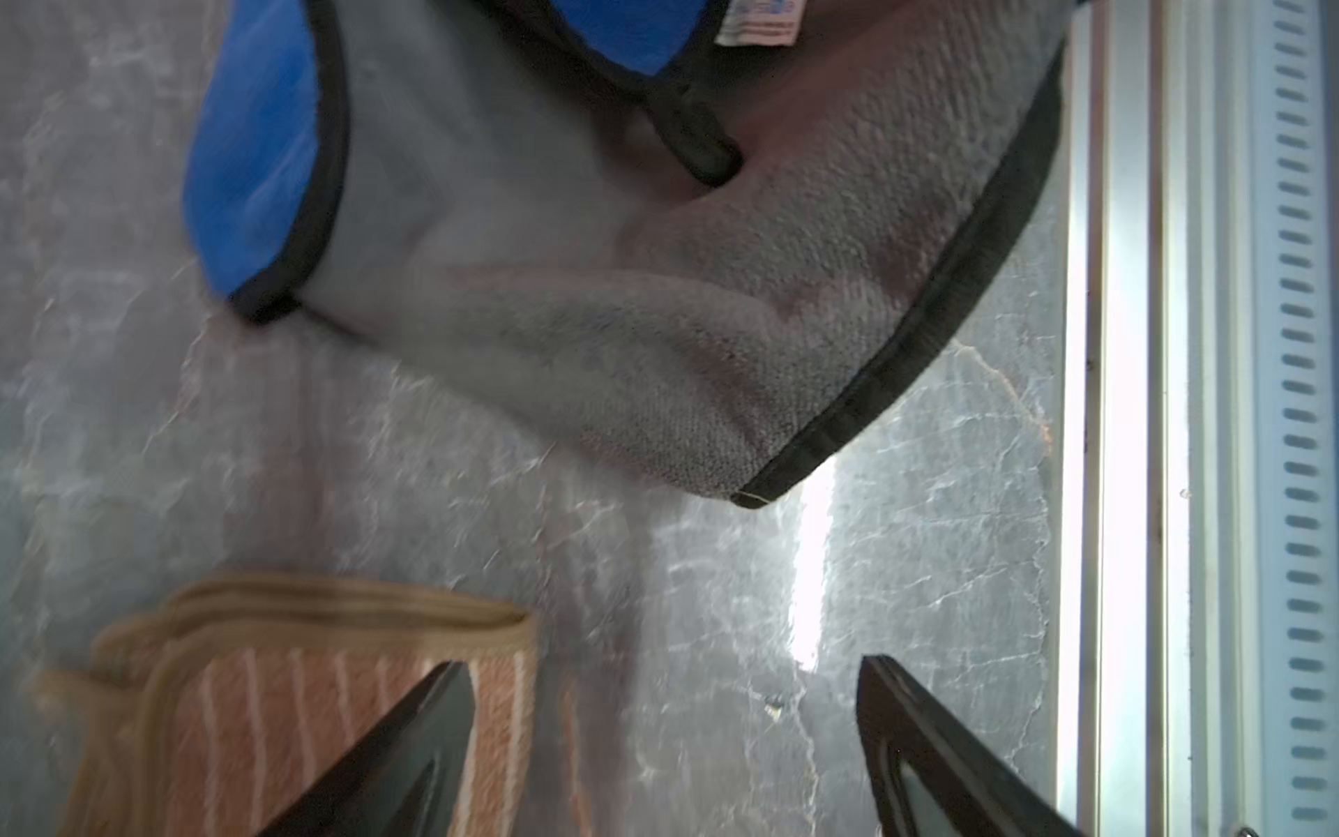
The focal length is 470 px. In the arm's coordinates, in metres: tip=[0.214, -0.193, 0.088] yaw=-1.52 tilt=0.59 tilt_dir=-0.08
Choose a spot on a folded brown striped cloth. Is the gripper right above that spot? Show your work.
Folded brown striped cloth: at (290, 696)
Where the gripper would land: (647, 585)
Error right in the image: about -0.108 m
Error up in the image: about -0.024 m
Image right, in the arm's axes = (cos(yaw), sin(yaw)) = (cos(-1.52), sin(-1.52)) = (0.051, -0.999)
Image up, in the arm's axes = (-sin(yaw), cos(yaw)) = (0.999, 0.051)
Move = error right * image right + error up * image up = -0.108 * (0.051, -0.999) + (-0.024) * (0.999, 0.051) = (-0.029, 0.107) m
New position = tip + move = (0.214, -0.193) + (-0.029, 0.107) = (0.185, -0.086) m
Distance to move = sqrt((-0.029)^2 + 0.107^2) = 0.111 m
Lined up (within 0.02 m)? 0.111 >= 0.02, so no
